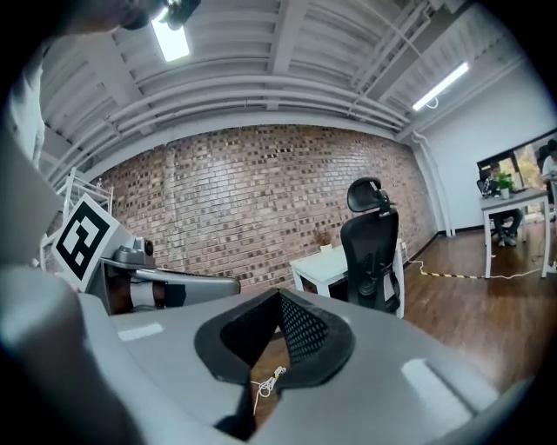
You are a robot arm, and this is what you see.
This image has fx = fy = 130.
Input: Quick sanity check: the surface at (362, 187) more than 0.8 m out from the camera?
Output: No.
Input: Guess how far the surface at (386, 300) is from the lens. Answer in m.
Output: 0.580 m.
Input: What's the depth to the surface at (243, 229) in m?
Output: 1.168 m.
Input: Judge whether the surface at (190, 182) lies more than 2.7 m away from the camera.
Output: No.
Input: Let me know the depth of the surface at (304, 181). Answer in m.
Output: 1.365 m.
Input: Can you tell me which is farther away, the surface at (368, 146) or the surface at (278, 208)?
Output: The surface at (368, 146).
Input: Kindly provide the distance between the surface at (278, 208) and the surface at (190, 182). Answer in m.
Output: 0.924 m.
Input: Find the real distance, not the image one, between the surface at (304, 181) and the surface at (362, 187). Answer in m.
Output: 0.808 m.
